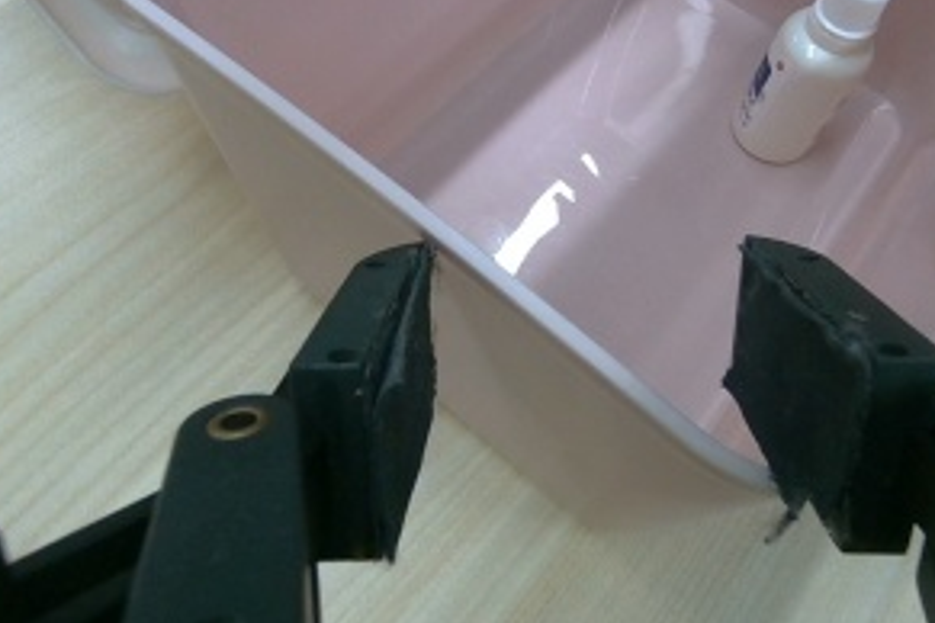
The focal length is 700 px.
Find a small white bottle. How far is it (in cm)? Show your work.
Position in the image: (817, 59)
Edges: (785, 26), (860, 76)
Size in pixels = sqrt((860 - 785)^2 + (76 - 26)^2) = 90 px
True size ≈ 2.8 cm
Depth = focal length * true size / size in pixels = 700 * 2.8 / 90 = 21.8 cm
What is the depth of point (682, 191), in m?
0.25
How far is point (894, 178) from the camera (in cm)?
26.3
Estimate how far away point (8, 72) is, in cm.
25.3
